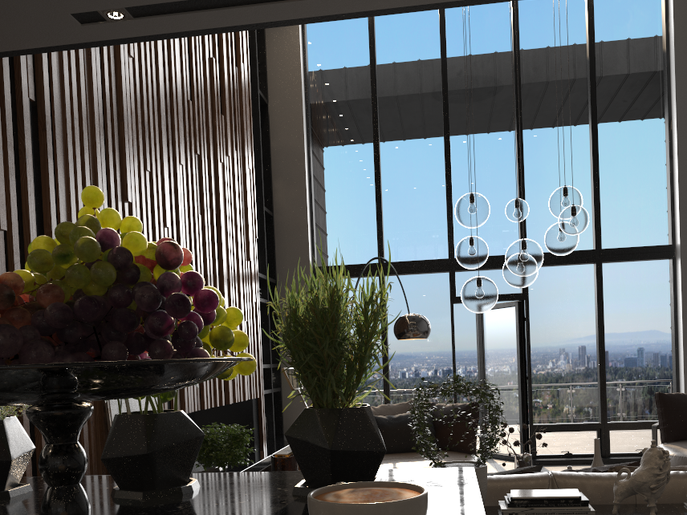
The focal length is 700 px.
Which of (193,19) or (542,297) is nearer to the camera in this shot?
(193,19)

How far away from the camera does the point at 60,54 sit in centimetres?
380

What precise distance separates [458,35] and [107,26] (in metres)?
6.84

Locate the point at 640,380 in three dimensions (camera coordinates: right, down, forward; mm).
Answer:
(3532, 1448, 8185)

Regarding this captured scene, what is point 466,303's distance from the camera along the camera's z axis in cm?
452

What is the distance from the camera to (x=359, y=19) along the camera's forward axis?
9291mm

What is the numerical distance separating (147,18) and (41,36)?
1.49 ft

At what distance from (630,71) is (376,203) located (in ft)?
10.9

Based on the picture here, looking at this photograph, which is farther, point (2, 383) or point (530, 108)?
point (530, 108)

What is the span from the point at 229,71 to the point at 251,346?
8.27 ft

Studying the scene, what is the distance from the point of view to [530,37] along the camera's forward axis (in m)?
8.95

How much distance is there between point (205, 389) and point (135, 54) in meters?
2.36

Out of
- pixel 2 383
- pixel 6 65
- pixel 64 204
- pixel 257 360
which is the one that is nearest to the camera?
pixel 2 383

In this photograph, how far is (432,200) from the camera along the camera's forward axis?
8.85 metres

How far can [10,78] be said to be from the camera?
3354 millimetres

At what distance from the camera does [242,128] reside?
7.08 m

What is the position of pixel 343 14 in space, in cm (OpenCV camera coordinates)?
(0, -90, 287)

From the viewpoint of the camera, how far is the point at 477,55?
9011 millimetres

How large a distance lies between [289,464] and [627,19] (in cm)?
791

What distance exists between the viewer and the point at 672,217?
8.30 m

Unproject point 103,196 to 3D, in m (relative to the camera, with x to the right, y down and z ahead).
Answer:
(-0.24, -0.06, 0.73)

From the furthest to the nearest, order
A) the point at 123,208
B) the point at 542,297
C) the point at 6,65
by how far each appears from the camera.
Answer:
the point at 542,297
the point at 123,208
the point at 6,65

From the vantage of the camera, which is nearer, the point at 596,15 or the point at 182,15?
the point at 182,15
